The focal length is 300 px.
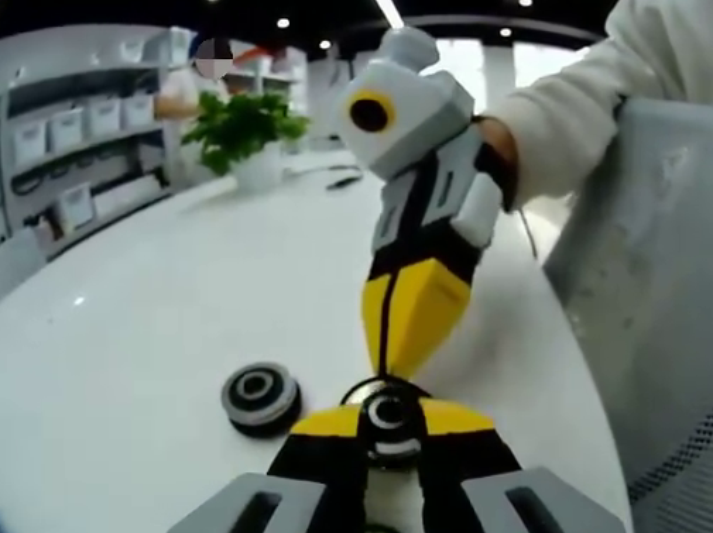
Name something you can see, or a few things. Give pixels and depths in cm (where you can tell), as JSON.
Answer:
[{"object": "wheel", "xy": [390, 415], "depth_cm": 12.3}, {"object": "grey mesh chair", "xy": [689, 343]}]

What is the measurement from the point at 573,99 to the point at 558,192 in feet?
0.27

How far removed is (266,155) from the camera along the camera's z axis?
747 millimetres

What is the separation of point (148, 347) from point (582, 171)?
38.2 centimetres

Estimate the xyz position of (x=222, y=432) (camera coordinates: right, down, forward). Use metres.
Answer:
(-0.075, 0.089, 0.134)

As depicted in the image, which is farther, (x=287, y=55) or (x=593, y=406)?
(x=287, y=55)

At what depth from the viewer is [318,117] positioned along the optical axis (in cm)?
478.2

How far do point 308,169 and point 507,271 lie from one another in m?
0.87

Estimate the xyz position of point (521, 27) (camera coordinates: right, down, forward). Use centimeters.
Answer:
(256.4, -394.9, 316.4)

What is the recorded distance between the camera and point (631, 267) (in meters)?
0.16

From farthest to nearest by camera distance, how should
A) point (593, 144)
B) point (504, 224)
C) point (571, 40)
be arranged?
point (571, 40) > point (504, 224) > point (593, 144)

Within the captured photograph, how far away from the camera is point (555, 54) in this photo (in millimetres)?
3364

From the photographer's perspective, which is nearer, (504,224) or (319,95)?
(504,224)

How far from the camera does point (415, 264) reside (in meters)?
0.12

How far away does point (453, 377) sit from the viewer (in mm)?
155

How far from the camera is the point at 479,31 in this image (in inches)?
144.10

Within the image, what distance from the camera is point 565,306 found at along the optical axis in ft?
0.75

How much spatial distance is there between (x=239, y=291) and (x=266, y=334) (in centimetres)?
8.4
